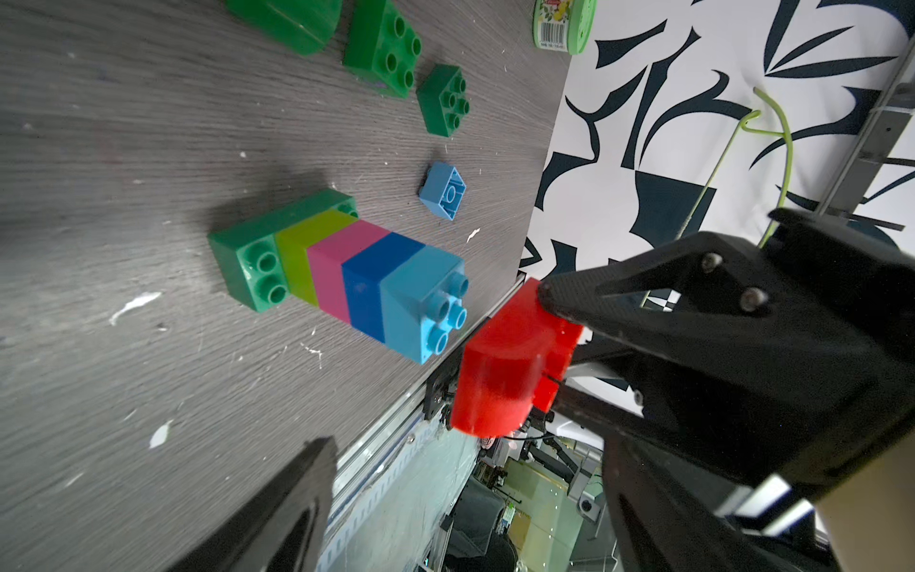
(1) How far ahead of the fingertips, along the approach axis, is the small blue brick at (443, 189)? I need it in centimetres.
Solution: Estimated 18.7cm.
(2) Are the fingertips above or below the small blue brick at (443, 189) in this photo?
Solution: In the photo, the fingertips are below the small blue brick at (443, 189).
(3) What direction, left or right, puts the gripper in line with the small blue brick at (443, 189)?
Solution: Easy: left.
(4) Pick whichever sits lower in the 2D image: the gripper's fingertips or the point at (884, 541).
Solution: The point at (884, 541) is lower in the 2D image.
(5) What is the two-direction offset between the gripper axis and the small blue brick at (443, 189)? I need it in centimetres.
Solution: It's 1.7cm left and 3.2cm up in the gripper's frame.
